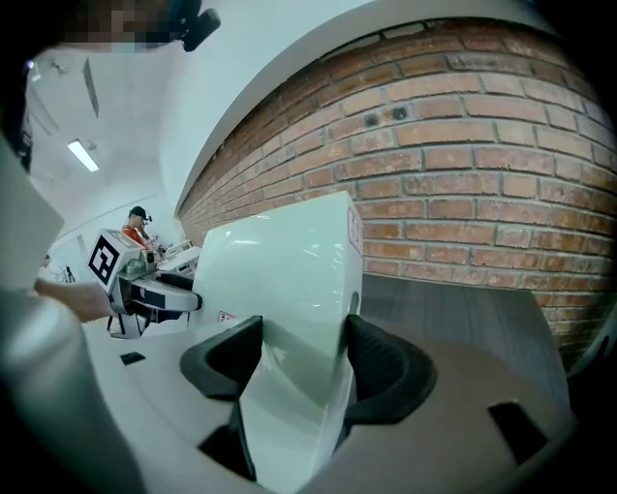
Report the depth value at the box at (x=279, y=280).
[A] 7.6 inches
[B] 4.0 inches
B
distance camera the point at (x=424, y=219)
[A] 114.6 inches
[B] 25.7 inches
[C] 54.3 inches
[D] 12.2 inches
D
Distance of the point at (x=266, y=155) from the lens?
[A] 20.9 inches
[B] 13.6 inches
A
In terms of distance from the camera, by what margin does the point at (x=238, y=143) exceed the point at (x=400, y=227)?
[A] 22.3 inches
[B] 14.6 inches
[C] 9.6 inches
C
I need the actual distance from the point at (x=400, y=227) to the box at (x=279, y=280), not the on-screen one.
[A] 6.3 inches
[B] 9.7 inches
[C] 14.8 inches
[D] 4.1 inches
C
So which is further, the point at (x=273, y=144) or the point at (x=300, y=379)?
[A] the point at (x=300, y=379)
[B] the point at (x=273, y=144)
B
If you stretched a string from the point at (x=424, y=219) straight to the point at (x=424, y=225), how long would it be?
0.6 inches
